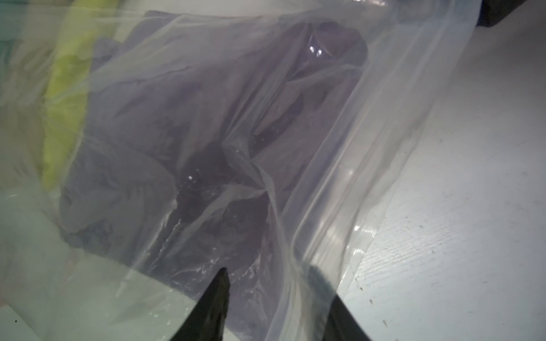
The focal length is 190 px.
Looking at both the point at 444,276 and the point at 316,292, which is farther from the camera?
the point at 444,276

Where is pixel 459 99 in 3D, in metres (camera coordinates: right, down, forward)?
(0.150, -0.051, 0.151)

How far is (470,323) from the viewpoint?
14.9 cm

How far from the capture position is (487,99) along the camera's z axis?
0.479ft

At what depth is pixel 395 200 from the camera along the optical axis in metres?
0.16

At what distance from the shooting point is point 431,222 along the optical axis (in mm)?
156

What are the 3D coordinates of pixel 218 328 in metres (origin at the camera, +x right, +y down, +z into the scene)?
(-0.021, 0.063, 0.080)

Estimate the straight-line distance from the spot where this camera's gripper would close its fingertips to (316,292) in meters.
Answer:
0.03

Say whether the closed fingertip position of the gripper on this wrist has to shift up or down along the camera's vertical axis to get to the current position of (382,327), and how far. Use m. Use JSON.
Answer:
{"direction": "down", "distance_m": 0.078}

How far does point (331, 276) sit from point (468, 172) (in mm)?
135

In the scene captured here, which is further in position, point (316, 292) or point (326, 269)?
point (326, 269)

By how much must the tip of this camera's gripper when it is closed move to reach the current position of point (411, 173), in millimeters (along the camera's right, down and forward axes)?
(118, -46, 64)

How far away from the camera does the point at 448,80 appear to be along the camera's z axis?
153 mm

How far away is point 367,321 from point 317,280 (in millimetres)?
134

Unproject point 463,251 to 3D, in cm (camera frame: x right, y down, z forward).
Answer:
(15.2, 6.2, 15.0)

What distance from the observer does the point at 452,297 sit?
152mm

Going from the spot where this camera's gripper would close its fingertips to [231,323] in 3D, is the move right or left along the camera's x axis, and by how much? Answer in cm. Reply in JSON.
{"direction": "left", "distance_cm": 3.7}

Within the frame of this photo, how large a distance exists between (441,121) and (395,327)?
0.541 ft

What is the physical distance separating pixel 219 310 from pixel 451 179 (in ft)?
0.61

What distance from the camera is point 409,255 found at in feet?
0.52

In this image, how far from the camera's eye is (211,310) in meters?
0.07

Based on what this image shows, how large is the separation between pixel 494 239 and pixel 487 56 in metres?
0.13

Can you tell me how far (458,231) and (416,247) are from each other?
33 mm

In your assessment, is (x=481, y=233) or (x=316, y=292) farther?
(x=481, y=233)

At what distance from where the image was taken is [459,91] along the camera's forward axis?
0.494ft
